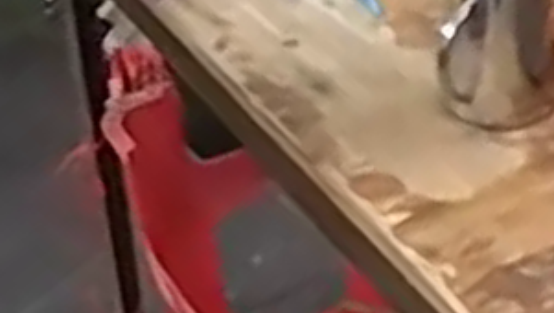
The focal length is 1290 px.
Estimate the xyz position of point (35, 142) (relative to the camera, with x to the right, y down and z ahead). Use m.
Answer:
(-0.375, -0.022, 2.047)

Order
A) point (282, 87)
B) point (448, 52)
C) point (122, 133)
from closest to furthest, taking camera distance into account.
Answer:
point (448, 52), point (282, 87), point (122, 133)

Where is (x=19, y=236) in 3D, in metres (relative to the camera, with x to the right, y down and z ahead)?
(-0.368, 0.114, 1.885)

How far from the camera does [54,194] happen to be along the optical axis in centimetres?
192.1

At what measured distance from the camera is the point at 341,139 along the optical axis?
0.836 m

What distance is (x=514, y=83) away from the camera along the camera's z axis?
835 millimetres

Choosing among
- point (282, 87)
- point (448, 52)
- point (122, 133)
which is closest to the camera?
point (448, 52)

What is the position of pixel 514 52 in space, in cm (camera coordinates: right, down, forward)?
(15.4, -6.7, 82.3)

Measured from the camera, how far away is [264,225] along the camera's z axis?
1821 millimetres

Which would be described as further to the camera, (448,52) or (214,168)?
(214,168)

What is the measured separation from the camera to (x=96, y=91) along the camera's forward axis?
4.078 ft

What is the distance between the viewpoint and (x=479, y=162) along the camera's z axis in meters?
0.802

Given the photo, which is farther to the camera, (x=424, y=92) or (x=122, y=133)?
(x=122, y=133)

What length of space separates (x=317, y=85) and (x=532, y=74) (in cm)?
15.3

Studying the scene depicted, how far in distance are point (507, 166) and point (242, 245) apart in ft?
3.451

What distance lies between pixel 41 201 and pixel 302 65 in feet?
3.553

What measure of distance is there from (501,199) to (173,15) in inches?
13.18

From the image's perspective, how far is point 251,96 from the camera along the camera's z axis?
0.862 meters

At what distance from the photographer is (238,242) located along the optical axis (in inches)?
71.64

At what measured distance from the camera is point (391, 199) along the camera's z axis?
77.9cm

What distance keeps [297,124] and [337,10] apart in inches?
5.41

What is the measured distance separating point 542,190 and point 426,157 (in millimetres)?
78

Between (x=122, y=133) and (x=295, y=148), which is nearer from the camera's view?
(x=295, y=148)
